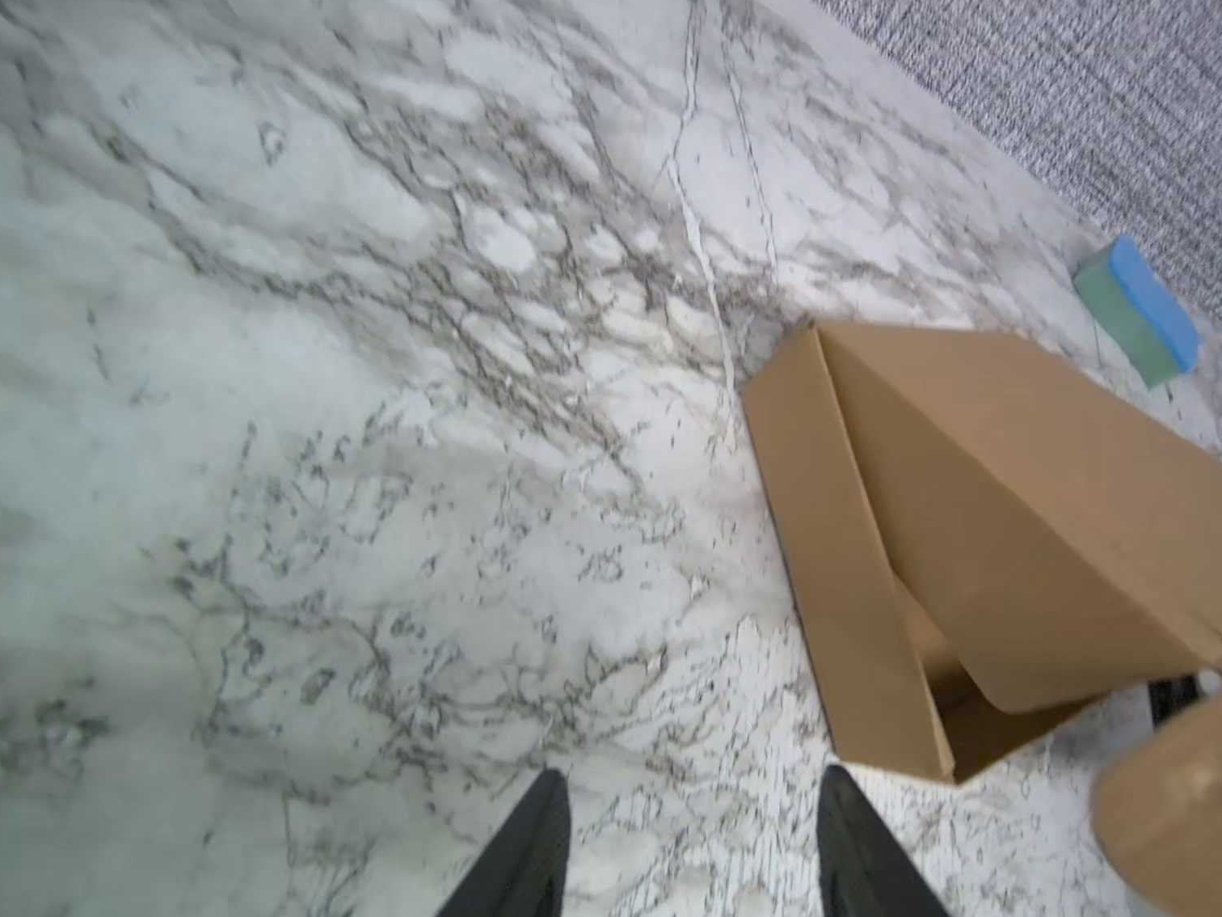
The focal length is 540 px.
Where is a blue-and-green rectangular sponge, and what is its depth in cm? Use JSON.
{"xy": [1143, 310], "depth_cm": 43.2}
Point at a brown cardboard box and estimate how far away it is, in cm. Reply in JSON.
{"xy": [983, 510], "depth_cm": 16.0}
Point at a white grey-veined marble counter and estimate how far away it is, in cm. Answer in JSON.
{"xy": [313, 412], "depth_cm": 17.4}
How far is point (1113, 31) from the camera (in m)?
0.44
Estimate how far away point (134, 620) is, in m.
0.14
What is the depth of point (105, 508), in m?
0.14
